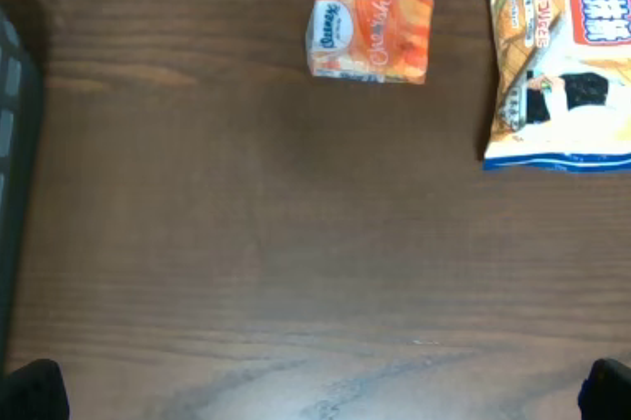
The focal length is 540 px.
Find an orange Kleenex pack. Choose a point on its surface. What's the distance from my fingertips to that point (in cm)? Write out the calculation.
Where the fingertips would meet: pixel (313, 391), depth ≈ 9.5 cm
Orange Kleenex pack: pixel (370, 20), depth ≈ 32.5 cm
Forward = object depth - fingertip depth = 32.5 - 9.5 = 23.0 cm
Right of the fingertips ≈ 3.3 cm
Down from the fingertips ≈ -14.3 cm
Distance = √(forward² + right² + down²) = √(23.0² + 3.3² + (-14.3)²) = 27.3 cm
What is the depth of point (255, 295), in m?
0.337
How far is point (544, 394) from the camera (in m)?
0.322
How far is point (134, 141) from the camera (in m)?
0.352
